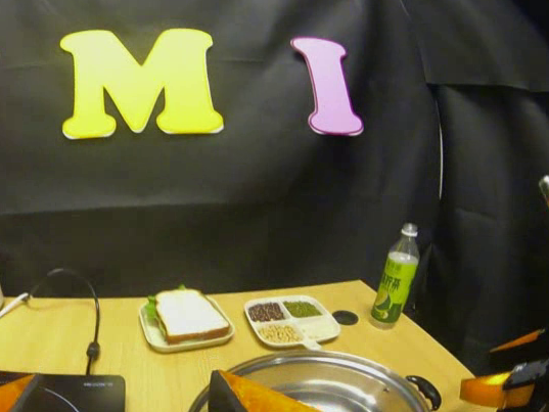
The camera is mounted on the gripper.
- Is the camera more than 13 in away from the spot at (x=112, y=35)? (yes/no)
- Yes.
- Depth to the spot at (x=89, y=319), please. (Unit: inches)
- From the lens, the spot at (x=89, y=319) is about 18.0 in away.
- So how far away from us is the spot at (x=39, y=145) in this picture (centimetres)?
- The estimated depth of the spot at (x=39, y=145) from the camera is 50.6 cm.
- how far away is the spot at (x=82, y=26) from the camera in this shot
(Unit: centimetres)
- The camera is separated from the spot at (x=82, y=26) by 50.9 cm.
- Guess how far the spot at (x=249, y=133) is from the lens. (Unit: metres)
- The depth of the spot at (x=249, y=133) is 0.694 m.
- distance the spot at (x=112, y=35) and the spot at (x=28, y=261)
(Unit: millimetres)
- The segment joining the spot at (x=112, y=35) and the spot at (x=28, y=261) has a length of 586 mm.
